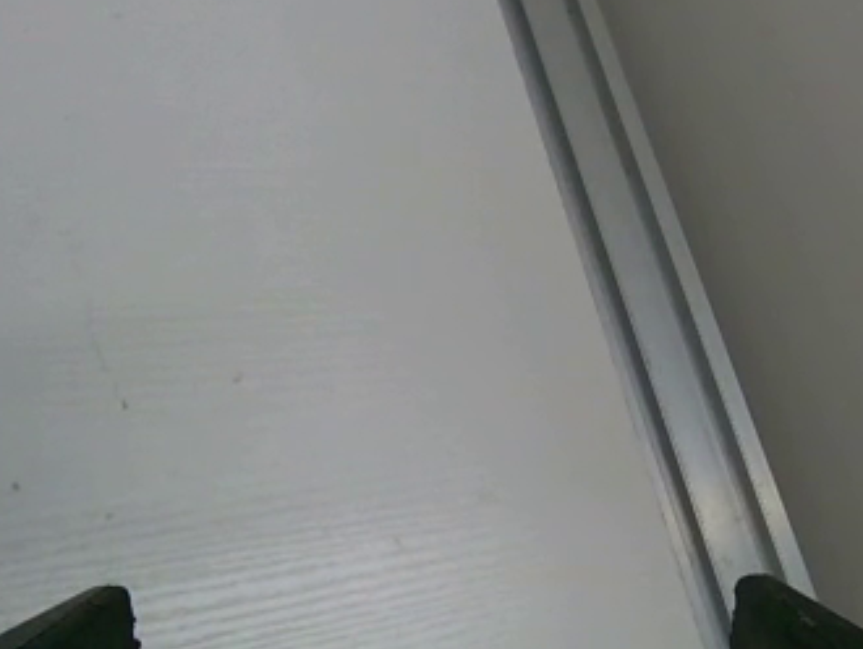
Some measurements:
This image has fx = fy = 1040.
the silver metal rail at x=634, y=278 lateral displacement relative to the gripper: Right: 2.9 inches
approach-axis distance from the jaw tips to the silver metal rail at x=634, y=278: 9.8 inches
